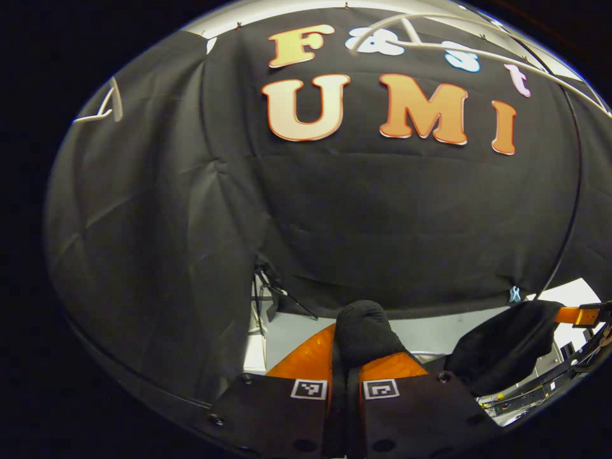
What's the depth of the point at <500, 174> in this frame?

22.5 in.

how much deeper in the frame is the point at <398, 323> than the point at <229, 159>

5.6 in.

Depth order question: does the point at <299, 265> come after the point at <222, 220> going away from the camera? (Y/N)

Y.

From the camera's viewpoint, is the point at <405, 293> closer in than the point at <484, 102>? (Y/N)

N.

